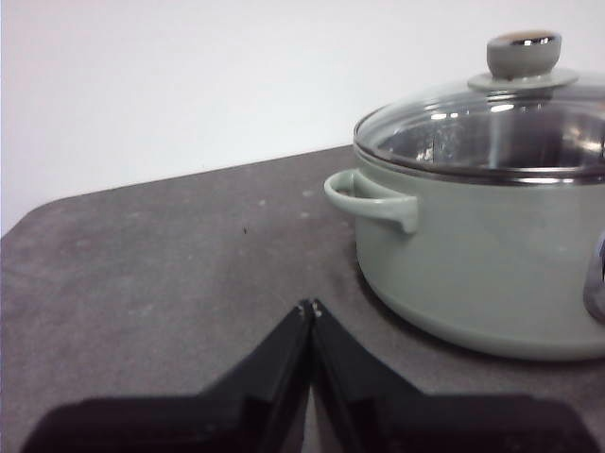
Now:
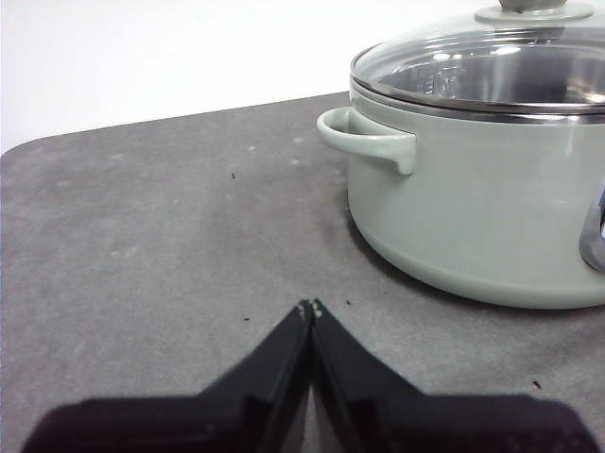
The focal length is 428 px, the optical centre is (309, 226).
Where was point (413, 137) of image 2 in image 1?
[415, 199]
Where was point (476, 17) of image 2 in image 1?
[469, 85]
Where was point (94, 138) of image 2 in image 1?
[111, 197]
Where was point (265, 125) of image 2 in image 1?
[274, 179]
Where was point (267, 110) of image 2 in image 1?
[277, 165]
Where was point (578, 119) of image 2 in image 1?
[572, 181]
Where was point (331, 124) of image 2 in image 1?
[337, 186]
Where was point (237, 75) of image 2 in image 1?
[247, 134]
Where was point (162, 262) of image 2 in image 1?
[177, 320]
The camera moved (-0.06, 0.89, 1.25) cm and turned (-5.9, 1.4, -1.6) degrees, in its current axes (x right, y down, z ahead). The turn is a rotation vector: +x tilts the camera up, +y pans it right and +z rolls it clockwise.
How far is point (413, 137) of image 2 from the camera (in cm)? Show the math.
In image 1: (415, 199)
Lens distortion: small
Corrected for the turn = (415, 199) rotated by (5.9, -1.4, 1.6) degrees = (406, 157)
Parallax in y = 157 - 137 = 20 px
Pixels from centre = 157 - 226 = -69 px
Depth = (focal length * move down - pixels from centre * move ahead) / parallax = (428 * 0.89 - (-69) * 1.25) / 20 = (380.92 - (-86.25)) / 20 = 467.17 / 20 = 23.4 cm
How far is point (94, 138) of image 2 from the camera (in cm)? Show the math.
In image 1: (111, 197)
Lens distortion: small
Corrected for the turn = (111, 197) rotated by (5.9, -1.4, 1.6) degrees = (97, 146)
Parallax in y = 146 - 138 = 8 px, too small to triangulate
Depth: about 69.6 cm
